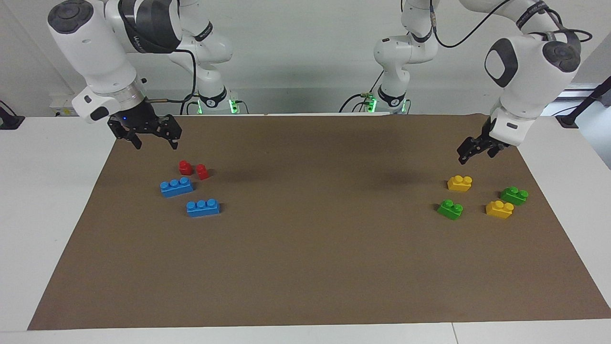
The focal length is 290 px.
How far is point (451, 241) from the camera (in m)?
0.922
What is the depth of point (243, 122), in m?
1.212
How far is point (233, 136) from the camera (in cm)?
116.7
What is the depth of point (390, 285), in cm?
84.7
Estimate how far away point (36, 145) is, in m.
1.111
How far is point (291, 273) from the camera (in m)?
0.861
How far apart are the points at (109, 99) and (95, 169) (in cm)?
65.5
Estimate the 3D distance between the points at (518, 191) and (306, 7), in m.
1.265
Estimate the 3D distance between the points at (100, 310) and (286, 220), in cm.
56.4
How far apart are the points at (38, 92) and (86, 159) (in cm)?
121.4
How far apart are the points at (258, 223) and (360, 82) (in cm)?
131.3
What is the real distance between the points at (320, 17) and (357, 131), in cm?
75.0
